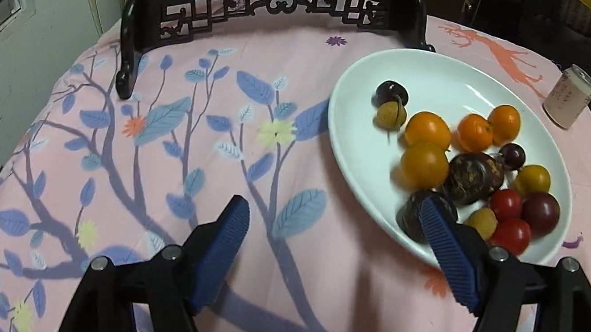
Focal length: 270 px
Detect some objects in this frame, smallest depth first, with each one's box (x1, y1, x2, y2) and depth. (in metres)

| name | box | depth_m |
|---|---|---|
| red tomato | [489, 219, 531, 256] | 0.154 |
| dark purple tomato | [521, 192, 560, 239] | 0.161 |
| dark wrinkled fruit | [397, 190, 458, 243] | 0.163 |
| red tomato | [489, 189, 523, 222] | 0.175 |
| dark wrinkled fruit | [442, 153, 504, 206] | 0.182 |
| orange tomato | [401, 142, 448, 190] | 0.184 |
| orange tomato | [404, 111, 451, 151] | 0.212 |
| dark wrinkled fruit | [500, 143, 526, 171] | 0.214 |
| orange tomato | [458, 114, 493, 152] | 0.225 |
| orange tomato | [488, 105, 521, 146] | 0.234 |
| dark wrinkled fruit | [376, 81, 409, 106] | 0.245 |
| white oval plate | [328, 49, 572, 266] | 0.301 |

